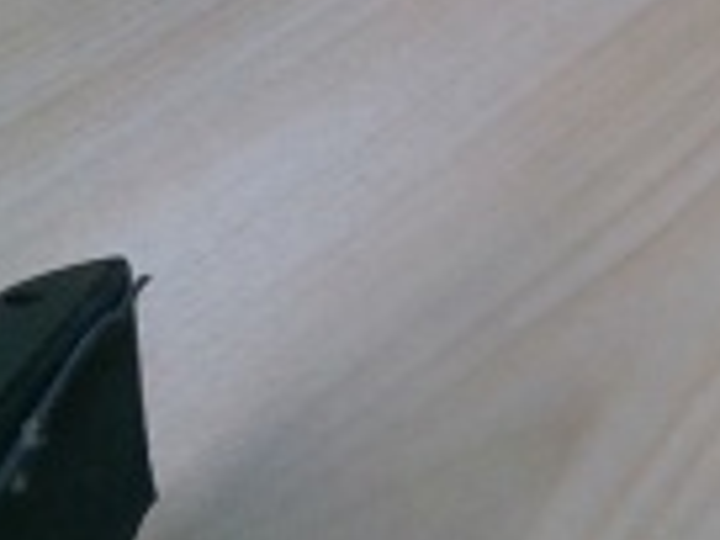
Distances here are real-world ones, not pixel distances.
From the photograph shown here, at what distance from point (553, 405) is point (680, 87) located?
57 mm

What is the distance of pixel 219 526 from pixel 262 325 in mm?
25

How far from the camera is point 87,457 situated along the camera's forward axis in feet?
0.288

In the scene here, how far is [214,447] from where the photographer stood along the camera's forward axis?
0.451 feet

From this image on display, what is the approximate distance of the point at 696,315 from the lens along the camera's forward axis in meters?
0.157

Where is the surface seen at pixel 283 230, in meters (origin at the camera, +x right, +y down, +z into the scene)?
(-0.010, -0.005, 0.151)

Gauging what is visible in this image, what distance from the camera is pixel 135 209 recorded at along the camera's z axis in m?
0.148

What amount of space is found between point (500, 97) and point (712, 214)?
0.035m

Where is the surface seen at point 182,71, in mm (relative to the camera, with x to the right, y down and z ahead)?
(-24, -27, 157)

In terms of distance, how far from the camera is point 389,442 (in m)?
0.141

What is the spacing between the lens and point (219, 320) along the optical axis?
0.472ft

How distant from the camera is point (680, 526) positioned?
0.144 meters

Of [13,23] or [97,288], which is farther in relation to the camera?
[13,23]

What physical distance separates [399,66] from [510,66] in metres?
0.017

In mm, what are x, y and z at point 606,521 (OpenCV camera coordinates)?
(31, 31, 142)

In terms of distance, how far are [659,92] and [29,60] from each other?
0.090 meters

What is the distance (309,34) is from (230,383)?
0.174ft

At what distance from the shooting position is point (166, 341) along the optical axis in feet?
0.464

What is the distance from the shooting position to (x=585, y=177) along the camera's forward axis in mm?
163
